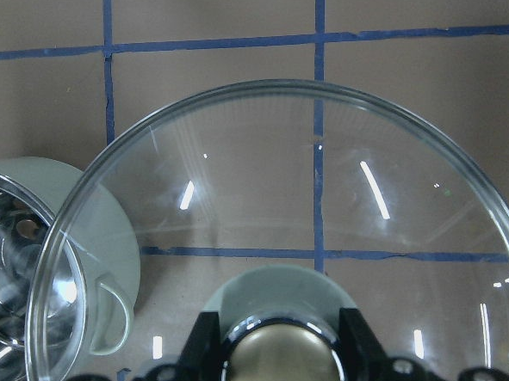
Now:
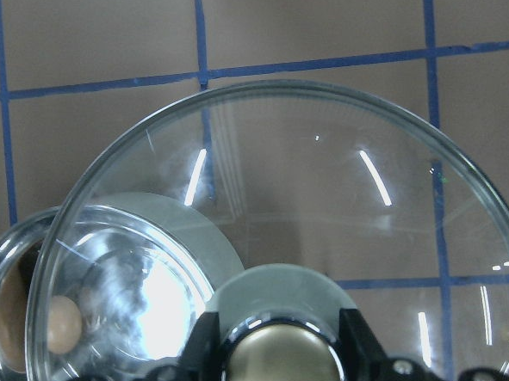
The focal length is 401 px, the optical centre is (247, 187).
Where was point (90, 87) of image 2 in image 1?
[4, 55]
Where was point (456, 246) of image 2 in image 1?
[332, 223]
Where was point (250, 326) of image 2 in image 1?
moved
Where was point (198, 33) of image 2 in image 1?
[104, 8]
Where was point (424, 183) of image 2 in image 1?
[305, 162]
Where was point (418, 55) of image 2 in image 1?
[307, 40]
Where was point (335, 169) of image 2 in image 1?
[227, 146]
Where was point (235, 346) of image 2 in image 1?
moved
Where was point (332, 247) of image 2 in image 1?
[221, 218]
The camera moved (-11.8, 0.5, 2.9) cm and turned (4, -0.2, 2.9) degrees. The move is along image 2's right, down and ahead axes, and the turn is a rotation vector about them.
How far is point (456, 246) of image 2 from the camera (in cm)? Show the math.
Match in image 1: (332, 223)
Lens distortion: small
Without the rotation = (332, 223) rotated by (-4, 0.2, -2.9) degrees = (337, 247)
Parallax in x = 337 - 456 = -119 px
Pixels from centre = 337 - 247 = 90 px
Depth = (focal length * move right - pixels from centre * move ahead) / parallax = (401 * (-11.8) - 90 * 2.9) / (-119) = (-4731.8 - 261) / (-119) = -4992.8 / (-119) = 42.0 cm
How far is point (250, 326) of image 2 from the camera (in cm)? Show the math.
Match in image 1: it moved, so can't triangulate
Estimated depth: about 14.1 cm
